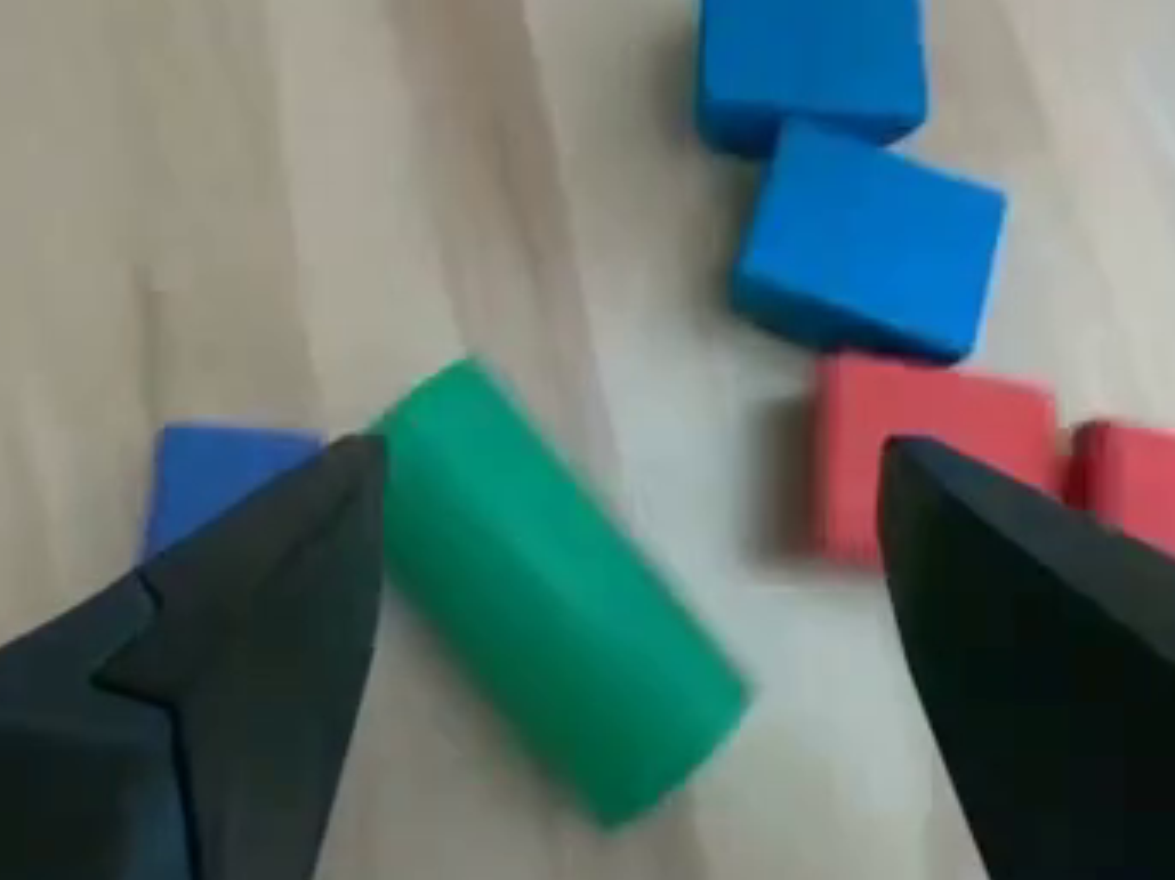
- the green cylinder actual length: 6cm
- the green cylinder width: 3cm
- depth reading for the green cylinder: 15cm
